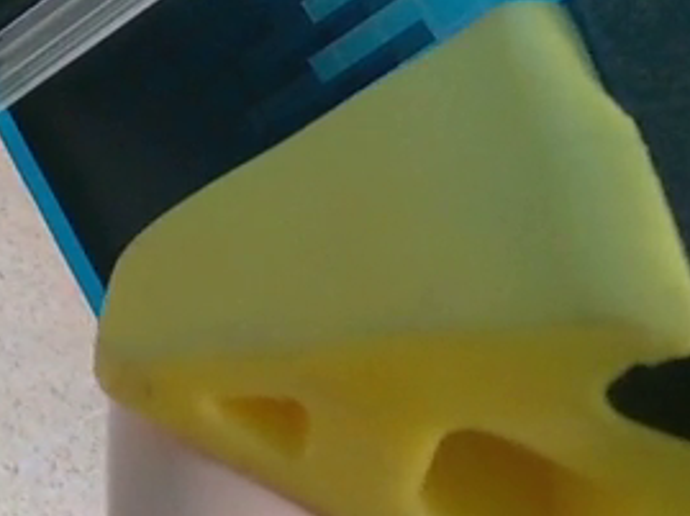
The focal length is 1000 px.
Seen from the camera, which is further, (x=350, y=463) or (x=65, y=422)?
(x=65, y=422)

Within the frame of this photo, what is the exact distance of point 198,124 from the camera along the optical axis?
75.1 centimetres

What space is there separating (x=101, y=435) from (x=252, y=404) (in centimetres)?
53.4

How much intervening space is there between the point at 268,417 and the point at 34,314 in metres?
0.55

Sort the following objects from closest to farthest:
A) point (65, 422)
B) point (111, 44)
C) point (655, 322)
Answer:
point (655, 322)
point (65, 422)
point (111, 44)

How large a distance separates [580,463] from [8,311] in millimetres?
537

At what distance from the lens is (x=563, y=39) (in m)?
0.07

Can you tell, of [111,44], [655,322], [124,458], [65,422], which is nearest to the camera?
[655,322]

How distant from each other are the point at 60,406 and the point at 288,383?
1.696ft

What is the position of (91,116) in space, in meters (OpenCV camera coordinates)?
(-0.200, -0.111, 0.767)

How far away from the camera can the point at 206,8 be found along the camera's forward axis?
0.76m

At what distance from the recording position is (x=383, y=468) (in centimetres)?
5.7

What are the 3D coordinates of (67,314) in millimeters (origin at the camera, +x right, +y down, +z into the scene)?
(-178, 36, 627)

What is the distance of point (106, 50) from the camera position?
0.77 m

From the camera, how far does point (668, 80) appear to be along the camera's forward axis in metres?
0.07

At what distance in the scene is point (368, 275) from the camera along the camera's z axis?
0.184 ft

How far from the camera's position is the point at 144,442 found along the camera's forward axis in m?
0.07

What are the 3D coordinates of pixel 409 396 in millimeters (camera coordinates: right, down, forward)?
(3, 7, 53)

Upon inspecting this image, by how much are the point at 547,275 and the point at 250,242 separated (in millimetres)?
20

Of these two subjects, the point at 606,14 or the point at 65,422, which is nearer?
the point at 606,14

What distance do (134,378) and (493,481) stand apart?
0.02 metres

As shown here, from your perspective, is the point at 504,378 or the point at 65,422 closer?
the point at 504,378

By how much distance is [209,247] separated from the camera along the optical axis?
0.07 m
